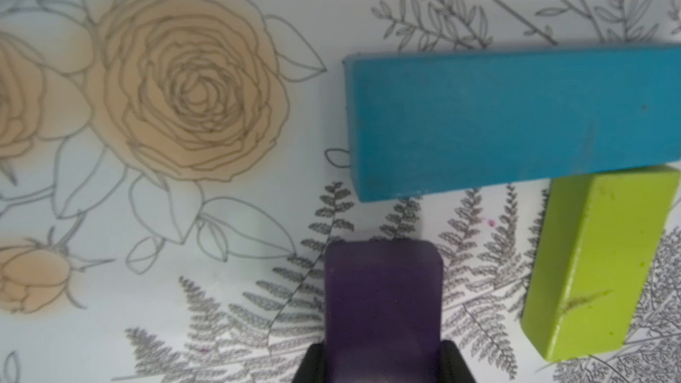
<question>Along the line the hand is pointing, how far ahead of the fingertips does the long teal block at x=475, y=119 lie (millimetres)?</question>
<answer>9 millimetres in the pointing direction.</answer>
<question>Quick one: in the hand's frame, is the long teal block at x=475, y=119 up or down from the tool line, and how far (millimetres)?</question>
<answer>Shift 62 millimetres up.</answer>
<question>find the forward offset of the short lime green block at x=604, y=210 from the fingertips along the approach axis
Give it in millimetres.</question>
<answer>Roughly 15 millimetres.</answer>
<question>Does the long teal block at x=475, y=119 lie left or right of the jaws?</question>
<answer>I'm going with right.</answer>
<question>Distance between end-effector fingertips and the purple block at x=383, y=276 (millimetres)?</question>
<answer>My estimate: 29 millimetres.</answer>
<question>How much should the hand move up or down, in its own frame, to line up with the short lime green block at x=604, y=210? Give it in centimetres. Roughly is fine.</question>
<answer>The gripper should go 4 centimetres up.</answer>
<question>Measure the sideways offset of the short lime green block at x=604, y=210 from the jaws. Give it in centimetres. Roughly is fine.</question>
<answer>I'd say 6 centimetres right.</answer>
